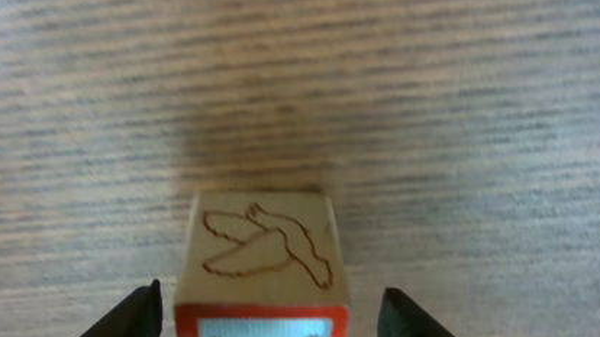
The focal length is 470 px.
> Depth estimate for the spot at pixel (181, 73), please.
I'd say 8.5 cm.
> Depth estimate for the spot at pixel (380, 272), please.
I'd say 11.8 cm.
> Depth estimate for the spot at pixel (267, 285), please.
I'd say 8.0 cm.
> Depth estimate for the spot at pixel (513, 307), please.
I'd say 12.8 cm.
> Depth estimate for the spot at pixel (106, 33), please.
I'd say 7.9 cm.
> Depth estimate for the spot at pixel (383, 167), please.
I'd say 10.0 cm.
